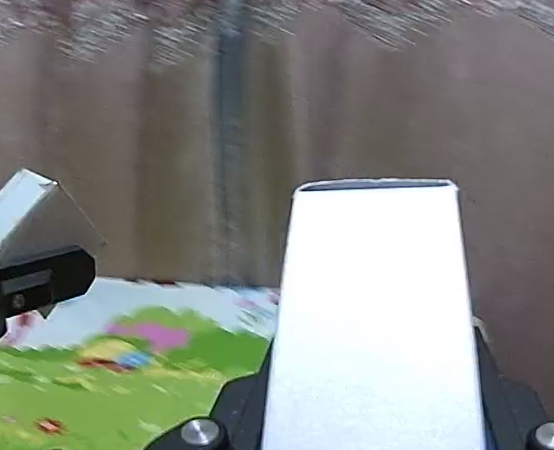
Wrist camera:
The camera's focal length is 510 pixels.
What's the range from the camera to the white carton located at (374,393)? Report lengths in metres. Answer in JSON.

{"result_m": 0.078}

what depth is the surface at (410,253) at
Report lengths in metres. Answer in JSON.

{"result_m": 0.093}

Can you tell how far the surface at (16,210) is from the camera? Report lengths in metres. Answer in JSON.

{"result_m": 0.174}

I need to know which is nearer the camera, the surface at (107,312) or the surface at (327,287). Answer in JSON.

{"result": "surface at (327,287)"}

